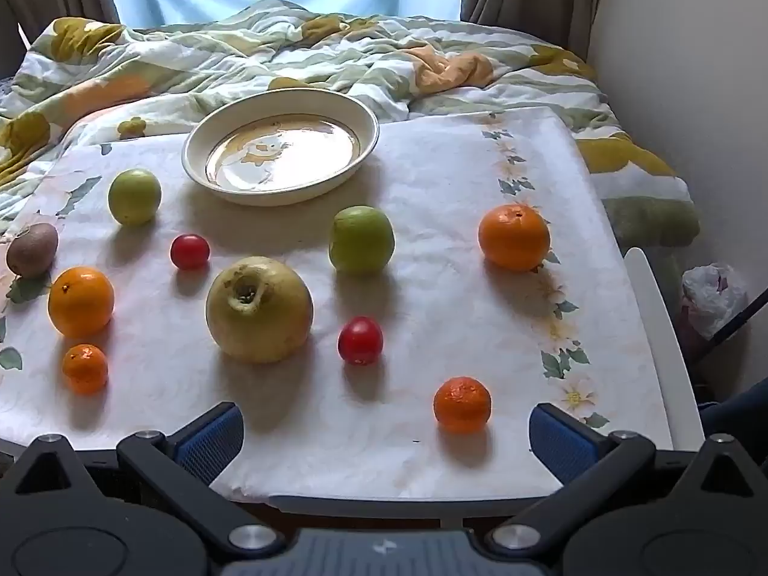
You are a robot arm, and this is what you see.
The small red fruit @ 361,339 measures 1.1 inches across.
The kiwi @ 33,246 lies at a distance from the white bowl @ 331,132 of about 12.9 inches.
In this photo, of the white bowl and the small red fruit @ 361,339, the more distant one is the white bowl.
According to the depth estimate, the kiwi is 12.7 inches from the camera.
